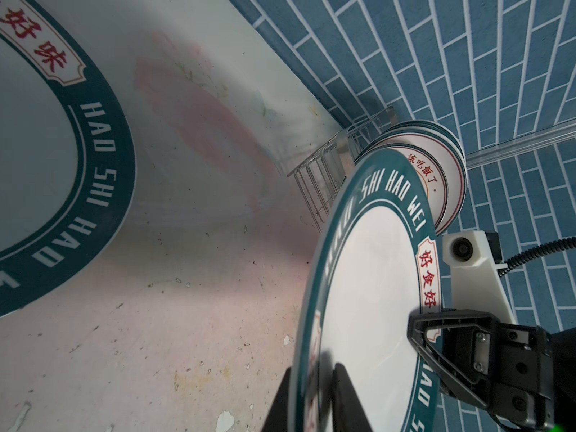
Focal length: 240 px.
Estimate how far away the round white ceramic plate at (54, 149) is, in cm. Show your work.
Real size: about 14.4 cm
Edge pixels: (56, 22), (56, 286)
Size in the image = 286 - 22 = 264 px
Depth = focal length * real size / size in the image = 240 * 14.4 / 264 = 13.1 cm
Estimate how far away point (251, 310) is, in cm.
26.4
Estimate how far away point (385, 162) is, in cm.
12.2
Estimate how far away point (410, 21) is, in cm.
38.0
